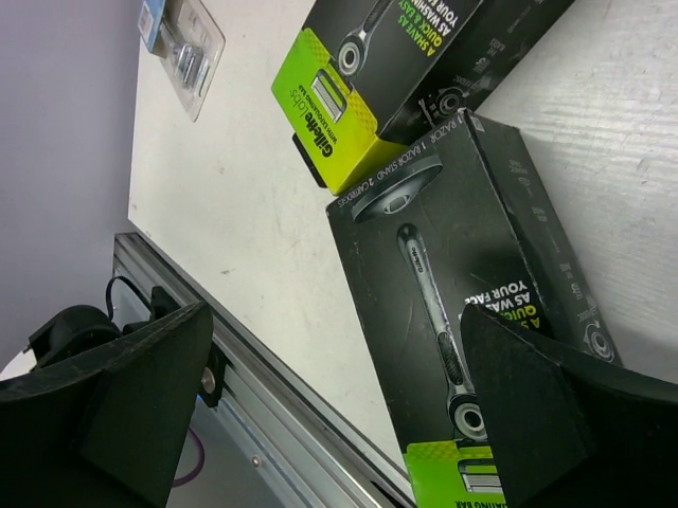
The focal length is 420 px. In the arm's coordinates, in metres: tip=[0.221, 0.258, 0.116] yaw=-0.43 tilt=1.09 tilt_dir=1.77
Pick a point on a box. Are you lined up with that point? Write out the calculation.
Box: pixel (375, 71)
Going straight down, the gripper lands at: (429, 288)
Gap right in the picture ≈ -0.034 m
Gap up in the picture ≈ 0.105 m
Picture right, in the arm's axes = (cos(yaw), sin(yaw)) = (cos(-0.43), sin(-0.43)) = (0.909, -0.417)
Picture up, in the arm's axes = (-sin(yaw), cos(yaw)) = (0.417, 0.909)
Move = gap right × picture right + gap up × picture up = -0.034 × (0.909, -0.417) + 0.105 × (0.417, 0.909) = (0.013, 0.110) m
Goal = tip + move = (0.221, 0.258) + (0.013, 0.110) = (0.234, 0.368) m
Length of the move = √(0.013² + 0.110²) = 0.111 m
Lined up (within 0.02 m)? 0.111 ≥ 0.02, so no
